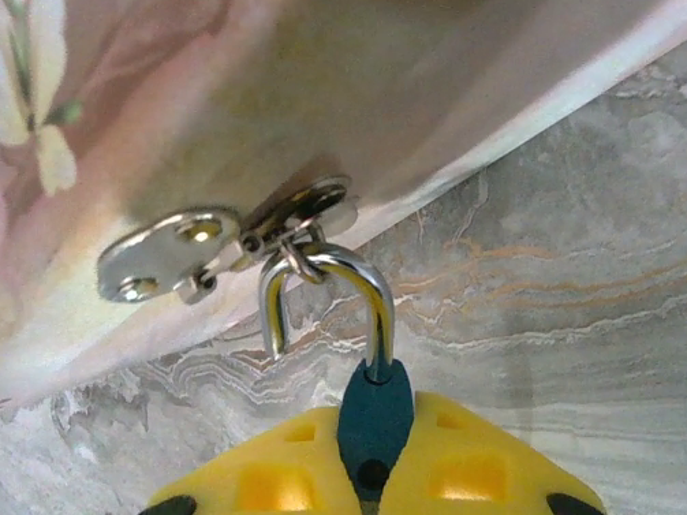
Operator: camera distance: the point at (368, 235) less than the point at (643, 186)? Reply YES or NO.
Robot: NO
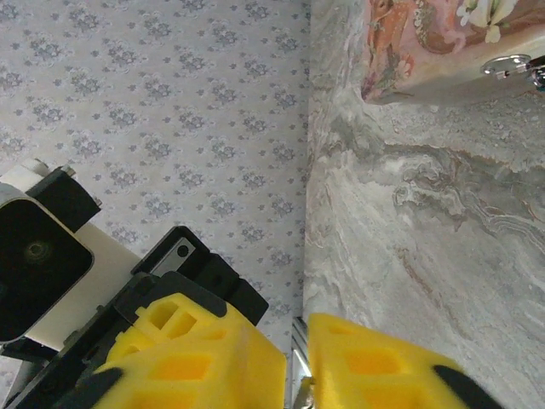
Operator: camera distance: the point at (451, 325) less than the point at (226, 110)? Reply YES or NO.
Robot: YES
